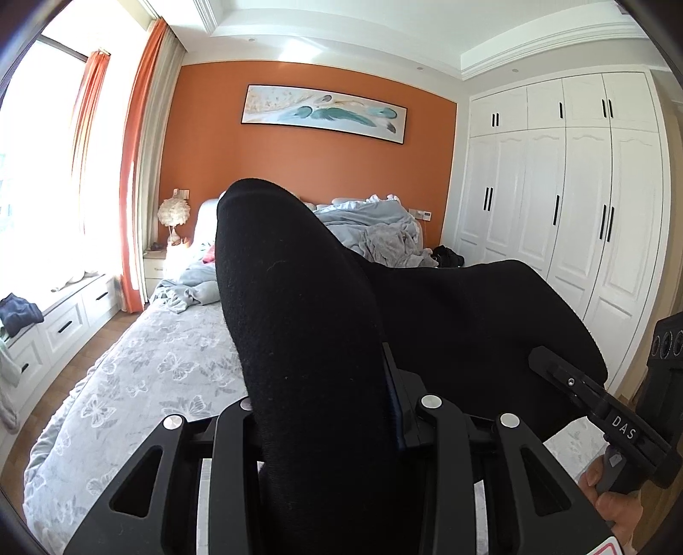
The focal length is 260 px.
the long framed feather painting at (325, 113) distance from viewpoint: 191.2 cm.
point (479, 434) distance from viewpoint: 6.7 cm.
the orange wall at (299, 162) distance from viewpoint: 203.4 cm.
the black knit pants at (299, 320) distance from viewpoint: 8.7 cm.
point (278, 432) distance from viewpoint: 6.6 cm.
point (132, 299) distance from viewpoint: 152.9 cm.
